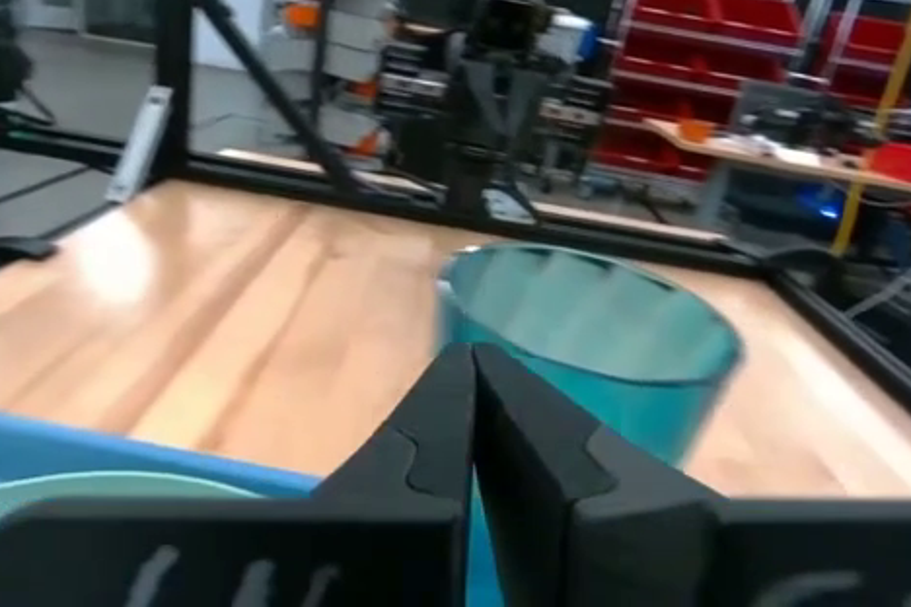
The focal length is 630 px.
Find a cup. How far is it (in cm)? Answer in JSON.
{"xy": [598, 345], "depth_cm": 21.8}
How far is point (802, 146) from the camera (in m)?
2.446
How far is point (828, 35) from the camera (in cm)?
352.4
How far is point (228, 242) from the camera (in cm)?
59.5
